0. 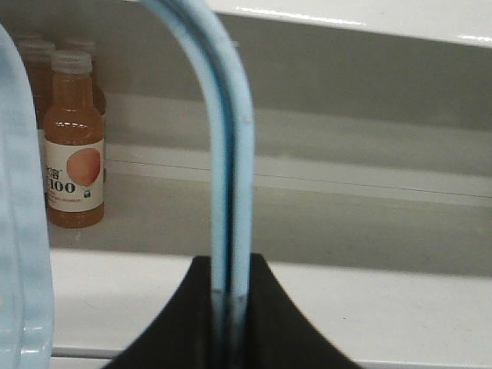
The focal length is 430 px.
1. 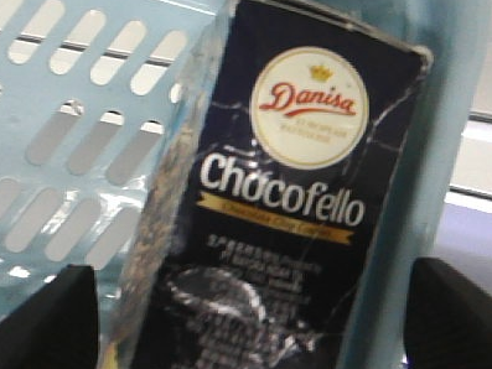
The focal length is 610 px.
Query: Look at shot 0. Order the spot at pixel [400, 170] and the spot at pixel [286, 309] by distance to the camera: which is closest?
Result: spot at pixel [286, 309]
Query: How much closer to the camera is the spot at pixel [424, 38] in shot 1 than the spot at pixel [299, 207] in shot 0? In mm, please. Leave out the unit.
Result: 457
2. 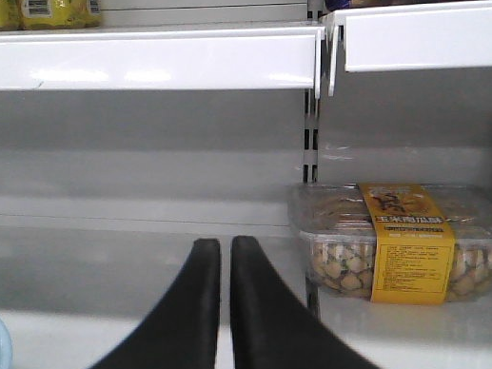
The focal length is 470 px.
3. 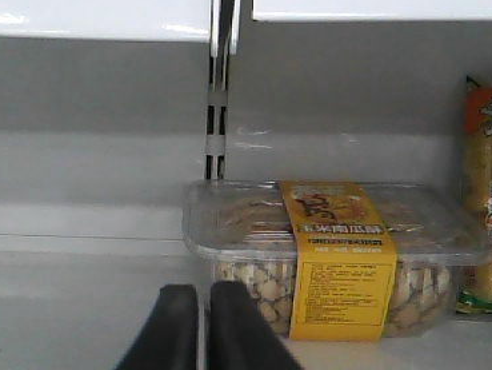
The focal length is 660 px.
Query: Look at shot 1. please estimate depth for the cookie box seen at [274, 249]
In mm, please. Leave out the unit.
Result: 122
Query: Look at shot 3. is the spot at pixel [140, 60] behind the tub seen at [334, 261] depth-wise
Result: Yes
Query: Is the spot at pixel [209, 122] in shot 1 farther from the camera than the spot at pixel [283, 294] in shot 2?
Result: Yes
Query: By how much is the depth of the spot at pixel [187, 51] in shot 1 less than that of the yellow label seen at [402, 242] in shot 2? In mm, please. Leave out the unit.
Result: 225
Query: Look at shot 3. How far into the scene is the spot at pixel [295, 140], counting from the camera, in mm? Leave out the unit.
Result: 638
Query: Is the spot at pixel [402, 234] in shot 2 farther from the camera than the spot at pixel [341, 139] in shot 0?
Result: No
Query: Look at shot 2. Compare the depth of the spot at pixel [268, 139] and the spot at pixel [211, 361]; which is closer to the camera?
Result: spot at pixel [211, 361]
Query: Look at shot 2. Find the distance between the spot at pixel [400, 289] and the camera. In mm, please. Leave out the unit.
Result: 509
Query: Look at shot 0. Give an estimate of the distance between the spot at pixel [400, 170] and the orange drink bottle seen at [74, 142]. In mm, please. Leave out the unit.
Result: 496
